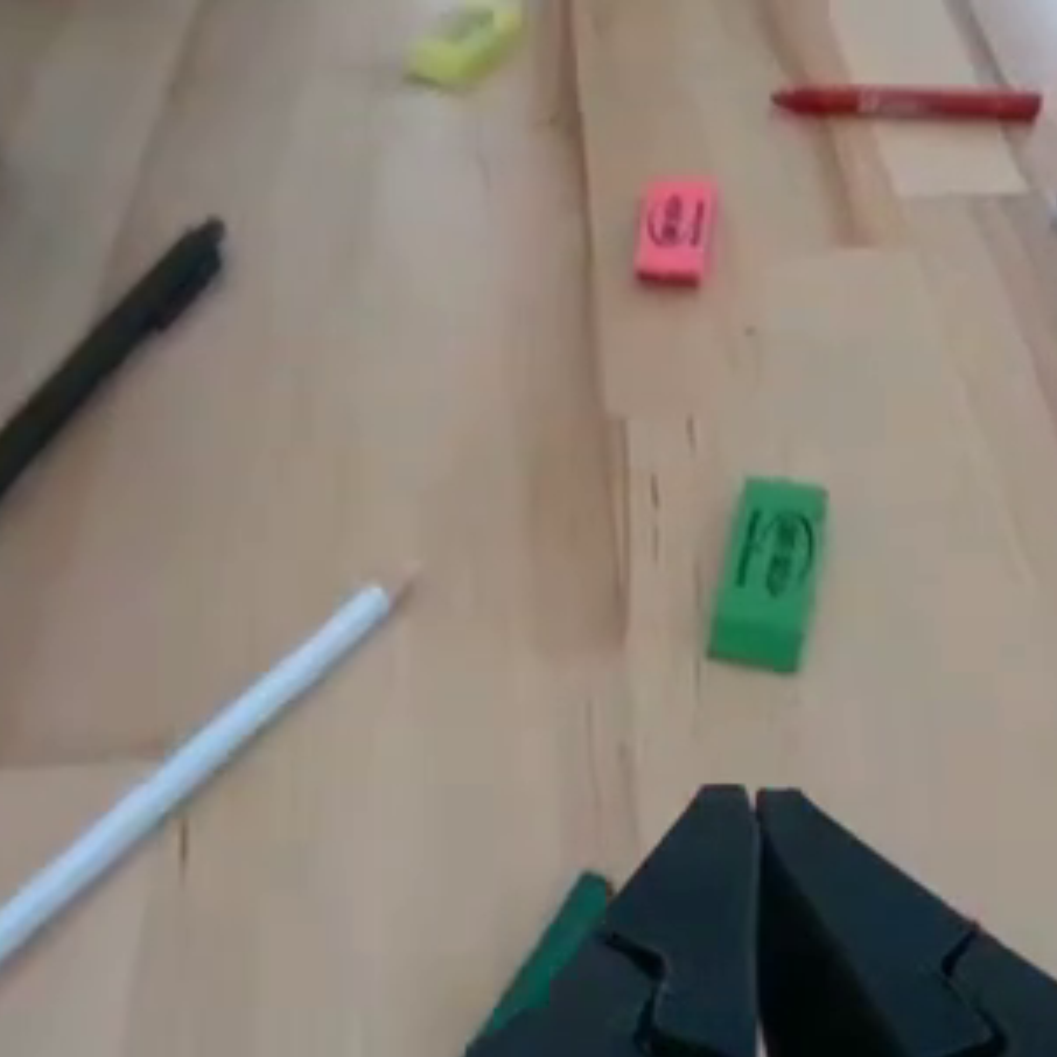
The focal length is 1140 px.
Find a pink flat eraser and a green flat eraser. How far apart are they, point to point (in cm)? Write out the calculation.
Pink flat eraser: at (673, 232), depth ~ 32.4 cm
Green flat eraser: at (768, 572), depth ~ 24.8 cm
Offset across the image ~ 10.3 cm
Depth offset = 32.4 - 24.8 = 7.6 cm
Straight-line distance = sqrt(offset across the image**2 + depth offset**2) = sqrt(10.3**2 + 7.6**2) = 12.8 cm
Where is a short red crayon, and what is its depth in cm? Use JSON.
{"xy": [908, 103], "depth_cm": 36.9}
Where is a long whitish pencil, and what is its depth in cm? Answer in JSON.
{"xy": [33, 918], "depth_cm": 20.4}
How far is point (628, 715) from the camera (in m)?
0.234
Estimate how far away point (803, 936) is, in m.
0.081
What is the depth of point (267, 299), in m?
0.314
